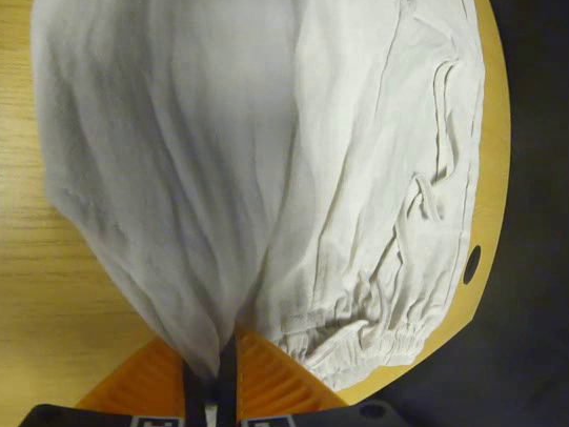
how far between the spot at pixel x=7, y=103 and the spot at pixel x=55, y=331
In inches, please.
That's roughly 4.0 inches.
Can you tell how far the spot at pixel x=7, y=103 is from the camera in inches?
The spot at pixel x=7, y=103 sits about 3.0 inches away.
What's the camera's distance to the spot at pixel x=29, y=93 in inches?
It's 3.1 inches away.
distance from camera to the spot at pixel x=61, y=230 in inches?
That's 3.9 inches.
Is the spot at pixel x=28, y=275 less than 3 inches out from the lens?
no
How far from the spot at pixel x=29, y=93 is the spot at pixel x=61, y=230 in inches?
Roughly 2.2 inches in a straight line.
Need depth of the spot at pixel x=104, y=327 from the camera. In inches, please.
I'd estimate 4.7 inches.
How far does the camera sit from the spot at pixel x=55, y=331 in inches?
4.2 inches from the camera.
